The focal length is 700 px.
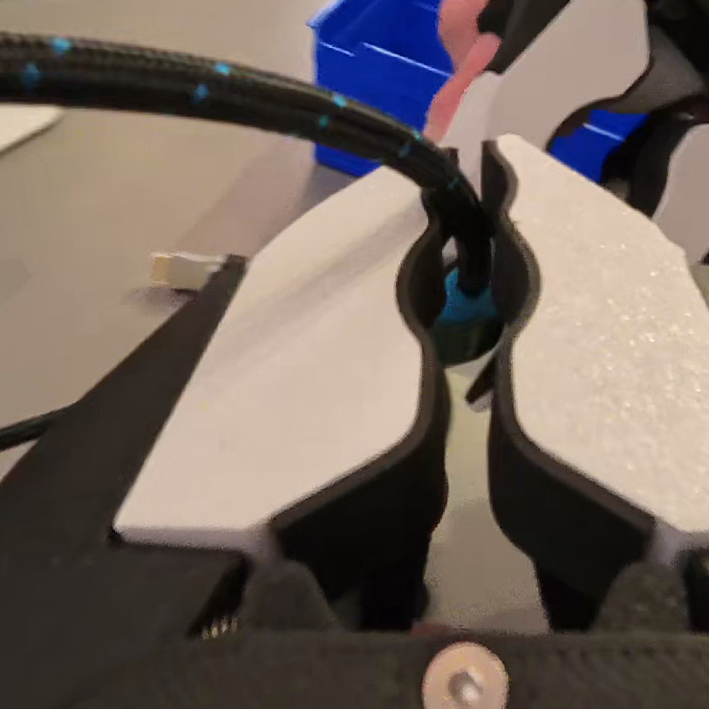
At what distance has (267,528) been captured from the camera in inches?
2.76

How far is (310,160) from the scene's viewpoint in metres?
0.473

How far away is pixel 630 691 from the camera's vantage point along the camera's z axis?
0.053 meters

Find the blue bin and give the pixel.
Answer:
(385, 28)

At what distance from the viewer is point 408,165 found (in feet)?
0.305
